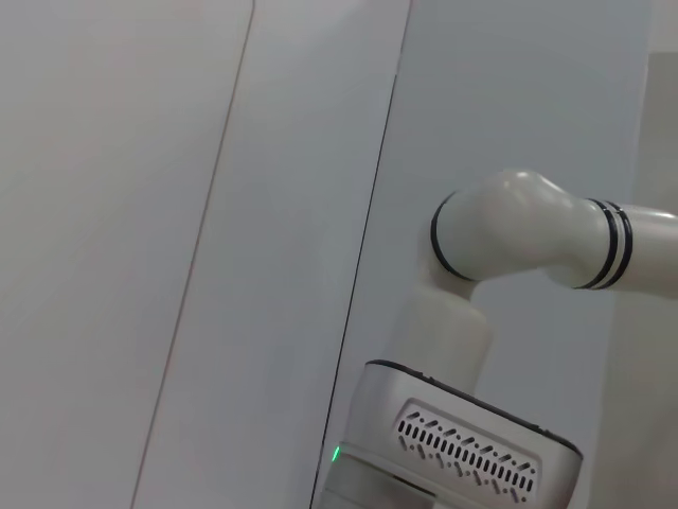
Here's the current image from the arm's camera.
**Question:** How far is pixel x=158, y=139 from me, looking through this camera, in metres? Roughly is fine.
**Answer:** Around 0.65m.

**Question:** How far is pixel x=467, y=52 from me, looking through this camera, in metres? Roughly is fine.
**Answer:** Around 1.07m.

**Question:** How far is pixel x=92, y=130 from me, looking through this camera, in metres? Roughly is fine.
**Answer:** Around 0.58m.

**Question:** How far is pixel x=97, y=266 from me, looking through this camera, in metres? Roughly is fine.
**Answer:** Around 0.60m.

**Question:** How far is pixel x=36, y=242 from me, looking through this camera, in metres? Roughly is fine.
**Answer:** Around 0.54m.

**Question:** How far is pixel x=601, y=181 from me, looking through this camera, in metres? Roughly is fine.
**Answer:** Around 0.95m.

